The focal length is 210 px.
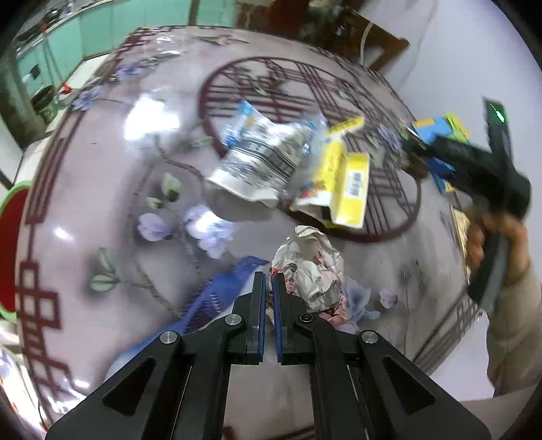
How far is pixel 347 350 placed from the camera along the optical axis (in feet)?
0.20

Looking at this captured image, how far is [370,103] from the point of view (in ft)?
1.31

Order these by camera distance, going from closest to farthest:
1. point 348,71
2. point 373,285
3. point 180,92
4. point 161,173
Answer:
point 161,173 < point 373,285 < point 180,92 < point 348,71

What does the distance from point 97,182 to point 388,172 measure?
410mm

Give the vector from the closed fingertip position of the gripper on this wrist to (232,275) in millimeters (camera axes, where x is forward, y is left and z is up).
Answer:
(42, 29, -11)

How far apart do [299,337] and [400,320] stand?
0.22 m

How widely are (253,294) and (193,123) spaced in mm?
216

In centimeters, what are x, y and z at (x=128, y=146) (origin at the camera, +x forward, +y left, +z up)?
(18.5, 15.6, 8.5)

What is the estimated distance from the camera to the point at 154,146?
19.5 centimetres

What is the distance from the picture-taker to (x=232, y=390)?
0.438 ft

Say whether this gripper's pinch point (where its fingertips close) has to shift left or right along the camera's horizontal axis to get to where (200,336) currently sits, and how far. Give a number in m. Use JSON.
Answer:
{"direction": "left", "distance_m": 0.025}

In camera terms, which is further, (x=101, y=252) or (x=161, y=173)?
(x=161, y=173)

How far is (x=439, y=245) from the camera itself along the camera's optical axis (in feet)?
0.94

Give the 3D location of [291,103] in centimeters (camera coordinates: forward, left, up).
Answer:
(29.0, -3.9, 18.8)

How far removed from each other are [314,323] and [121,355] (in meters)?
0.17

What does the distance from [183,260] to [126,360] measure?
108 millimetres

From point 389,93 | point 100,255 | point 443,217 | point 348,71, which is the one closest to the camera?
point 100,255

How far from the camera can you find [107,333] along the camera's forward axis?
11.9 centimetres

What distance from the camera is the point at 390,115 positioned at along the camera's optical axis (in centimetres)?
41.8

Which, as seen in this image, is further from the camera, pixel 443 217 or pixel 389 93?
pixel 389 93

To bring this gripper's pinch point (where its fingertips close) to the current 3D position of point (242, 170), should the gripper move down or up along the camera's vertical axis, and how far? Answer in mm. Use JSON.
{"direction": "up", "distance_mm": 77}

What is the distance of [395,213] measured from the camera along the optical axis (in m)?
0.27

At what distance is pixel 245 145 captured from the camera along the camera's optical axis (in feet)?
0.56

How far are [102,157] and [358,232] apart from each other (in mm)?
313

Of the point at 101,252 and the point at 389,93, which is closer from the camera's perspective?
the point at 101,252

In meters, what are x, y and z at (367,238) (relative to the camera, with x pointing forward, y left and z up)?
(0.232, -0.123, -0.020)

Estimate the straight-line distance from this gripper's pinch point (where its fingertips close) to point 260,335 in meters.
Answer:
0.06
